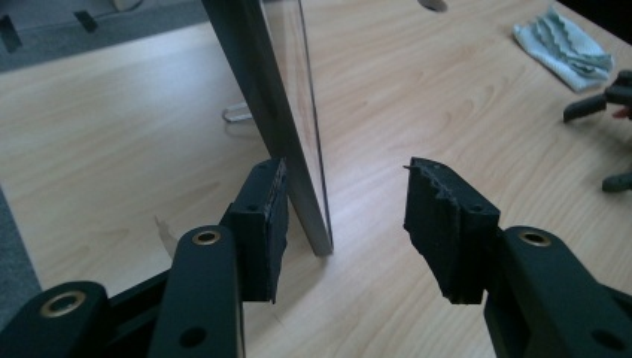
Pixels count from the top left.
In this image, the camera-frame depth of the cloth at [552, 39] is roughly 43.7 centimeters.
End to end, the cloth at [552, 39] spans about 12.2 centimeters.
